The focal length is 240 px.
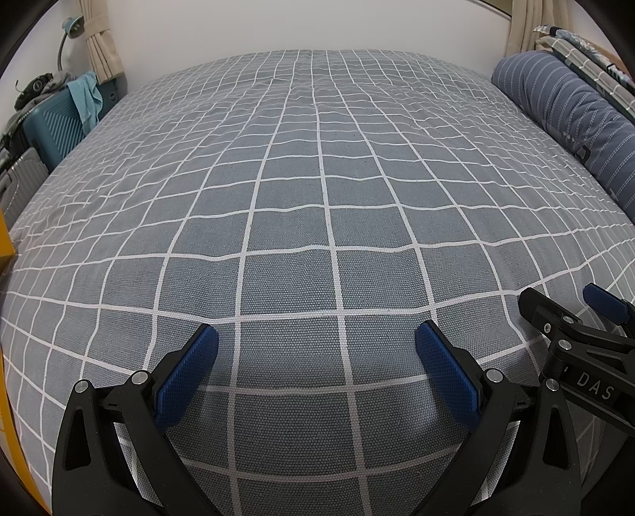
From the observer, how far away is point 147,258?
0.130 m

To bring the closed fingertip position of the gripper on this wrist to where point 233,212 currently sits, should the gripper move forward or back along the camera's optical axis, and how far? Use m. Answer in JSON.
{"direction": "forward", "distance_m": 0.024}

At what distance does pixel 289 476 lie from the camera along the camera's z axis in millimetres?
69

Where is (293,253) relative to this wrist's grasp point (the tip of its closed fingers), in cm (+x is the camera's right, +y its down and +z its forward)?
(-1.0, -4.1, 0.0)

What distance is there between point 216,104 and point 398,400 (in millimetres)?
522

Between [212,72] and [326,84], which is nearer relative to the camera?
[326,84]

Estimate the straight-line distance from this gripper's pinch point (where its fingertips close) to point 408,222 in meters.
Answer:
0.087

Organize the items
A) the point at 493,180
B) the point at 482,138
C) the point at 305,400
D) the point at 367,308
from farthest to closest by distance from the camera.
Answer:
the point at 482,138, the point at 493,180, the point at 367,308, the point at 305,400

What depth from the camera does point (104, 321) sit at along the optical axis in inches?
4.15

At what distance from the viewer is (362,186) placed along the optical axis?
0.169m

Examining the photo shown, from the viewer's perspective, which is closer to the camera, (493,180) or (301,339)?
(301,339)

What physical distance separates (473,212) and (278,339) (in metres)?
0.161

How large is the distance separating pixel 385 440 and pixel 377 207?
13.2cm

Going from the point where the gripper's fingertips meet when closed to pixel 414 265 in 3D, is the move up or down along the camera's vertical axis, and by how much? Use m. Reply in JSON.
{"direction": "up", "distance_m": 0.035}

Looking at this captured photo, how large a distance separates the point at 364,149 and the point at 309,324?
0.178 metres

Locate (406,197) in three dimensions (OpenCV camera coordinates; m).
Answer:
(0.067, -0.048, 0.162)

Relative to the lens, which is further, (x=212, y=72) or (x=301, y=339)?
(x=212, y=72)

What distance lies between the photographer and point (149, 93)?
0.546 meters

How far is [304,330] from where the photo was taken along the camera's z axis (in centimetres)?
10.6

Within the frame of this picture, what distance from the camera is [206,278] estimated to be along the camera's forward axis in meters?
0.123

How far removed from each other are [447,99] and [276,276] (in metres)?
0.605

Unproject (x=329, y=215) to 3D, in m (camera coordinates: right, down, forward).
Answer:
(0.010, -0.031, 0.149)

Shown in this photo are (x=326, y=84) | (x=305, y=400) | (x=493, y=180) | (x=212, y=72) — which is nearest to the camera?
(x=305, y=400)

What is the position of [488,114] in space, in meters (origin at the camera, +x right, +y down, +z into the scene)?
(0.426, -0.367, 0.398)

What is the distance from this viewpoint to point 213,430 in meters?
0.079

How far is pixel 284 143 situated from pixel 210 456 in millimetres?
251

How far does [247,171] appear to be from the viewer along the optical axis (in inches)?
7.44
